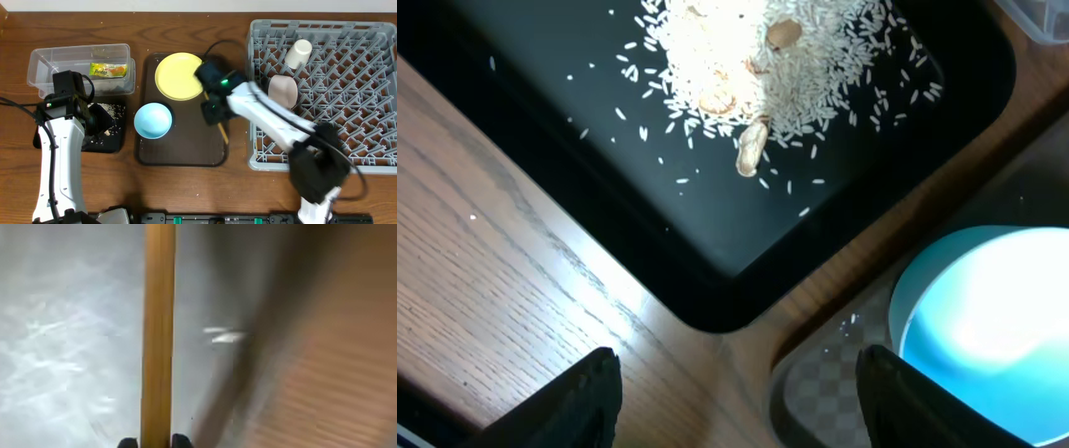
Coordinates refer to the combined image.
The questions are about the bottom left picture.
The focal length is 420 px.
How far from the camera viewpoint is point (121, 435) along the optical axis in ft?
0.580

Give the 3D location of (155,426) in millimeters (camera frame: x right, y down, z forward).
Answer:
(-9, 18, 86)

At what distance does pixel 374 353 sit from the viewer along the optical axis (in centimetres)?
16.5

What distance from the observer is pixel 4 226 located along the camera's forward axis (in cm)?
14.2

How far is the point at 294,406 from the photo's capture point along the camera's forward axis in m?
0.173

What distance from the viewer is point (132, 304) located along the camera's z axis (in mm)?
155

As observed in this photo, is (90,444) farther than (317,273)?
Yes

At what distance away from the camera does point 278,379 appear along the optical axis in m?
0.168

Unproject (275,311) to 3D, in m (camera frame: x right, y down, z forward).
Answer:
(0.027, -0.009, 0.158)

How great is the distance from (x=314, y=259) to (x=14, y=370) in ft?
0.398

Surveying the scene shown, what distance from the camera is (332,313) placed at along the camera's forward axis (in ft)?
0.521

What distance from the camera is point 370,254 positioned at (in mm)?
151

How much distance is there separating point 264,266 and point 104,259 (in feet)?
0.186

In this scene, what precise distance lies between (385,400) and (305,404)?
30mm

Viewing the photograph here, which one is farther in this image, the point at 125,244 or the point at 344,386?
the point at 344,386

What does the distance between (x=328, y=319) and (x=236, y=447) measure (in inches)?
2.53

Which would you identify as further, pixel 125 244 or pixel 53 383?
pixel 53 383

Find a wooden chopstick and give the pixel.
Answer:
[160, 255]
